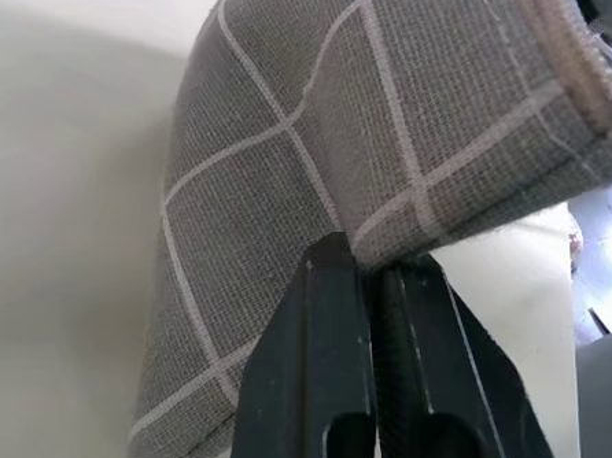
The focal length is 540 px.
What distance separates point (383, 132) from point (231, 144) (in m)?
0.050

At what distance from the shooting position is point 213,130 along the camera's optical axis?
12.7 cm

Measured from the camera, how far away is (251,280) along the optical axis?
0.109 metres

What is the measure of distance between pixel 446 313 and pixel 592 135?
0.028 meters

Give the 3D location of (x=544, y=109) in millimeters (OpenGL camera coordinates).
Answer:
(30, 15, -66)

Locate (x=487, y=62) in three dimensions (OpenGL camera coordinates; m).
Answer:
(0.025, 0.023, -0.074)

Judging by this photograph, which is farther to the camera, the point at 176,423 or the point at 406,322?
the point at 176,423

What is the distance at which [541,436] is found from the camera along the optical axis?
61 mm

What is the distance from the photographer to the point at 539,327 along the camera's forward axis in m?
0.290

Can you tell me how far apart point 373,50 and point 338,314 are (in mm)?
48

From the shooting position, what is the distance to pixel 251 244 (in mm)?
112

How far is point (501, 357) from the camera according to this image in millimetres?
66

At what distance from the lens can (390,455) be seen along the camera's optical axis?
6.8 cm

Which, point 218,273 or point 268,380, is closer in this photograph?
point 268,380

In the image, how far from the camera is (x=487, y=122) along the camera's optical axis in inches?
2.80

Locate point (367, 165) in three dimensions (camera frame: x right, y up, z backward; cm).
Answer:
(0.9, 1.0, -8.4)

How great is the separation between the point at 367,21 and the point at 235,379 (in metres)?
0.070

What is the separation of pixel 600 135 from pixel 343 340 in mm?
39

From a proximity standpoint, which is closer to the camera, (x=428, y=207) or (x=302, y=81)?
(x=428, y=207)

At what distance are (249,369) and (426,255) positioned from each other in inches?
1.18

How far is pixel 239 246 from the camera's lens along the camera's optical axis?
0.372 ft
